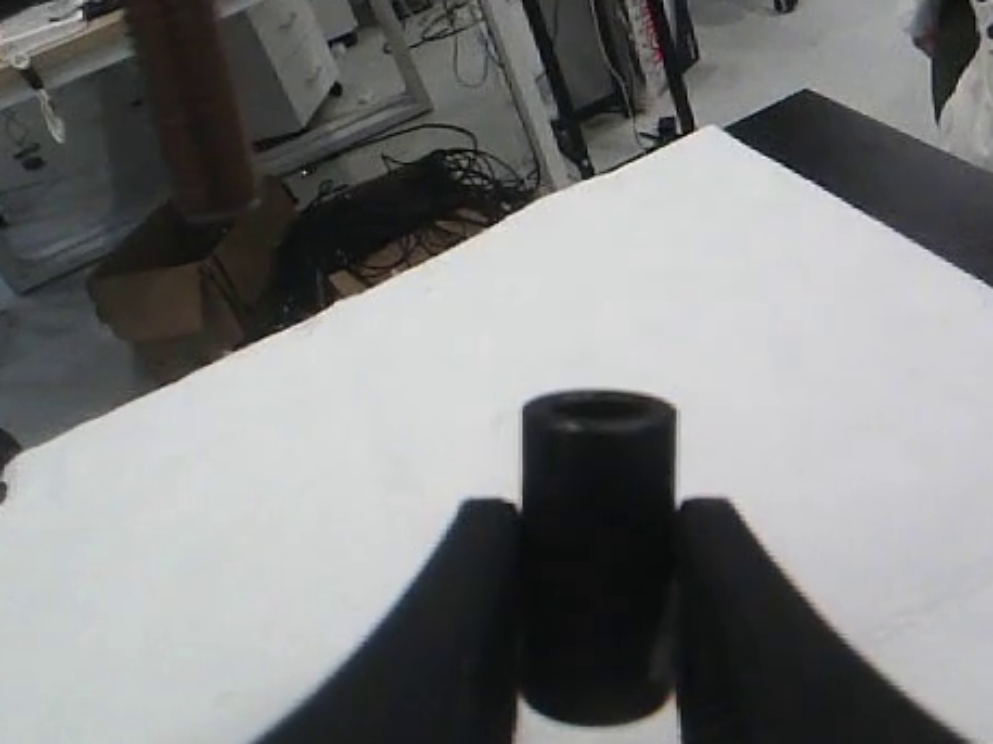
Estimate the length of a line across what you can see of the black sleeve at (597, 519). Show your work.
Actual size ≈ 3.5 cm
Edges: (597, 391), (597, 725)
Size in the image = 725 - 391 = 334 px
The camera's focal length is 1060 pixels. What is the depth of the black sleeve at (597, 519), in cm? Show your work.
Depth = focal length · actual size / size in the image = 1060 · 3.5 / 334 = 11.1 cm
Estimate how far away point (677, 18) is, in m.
2.59
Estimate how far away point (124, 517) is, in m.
0.57
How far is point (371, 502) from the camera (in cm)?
52.2
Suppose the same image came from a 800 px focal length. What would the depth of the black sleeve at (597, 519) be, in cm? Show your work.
Depth = focal length · actual size / size in the image = 800 · 3.5 / 334 = 8.4 cm
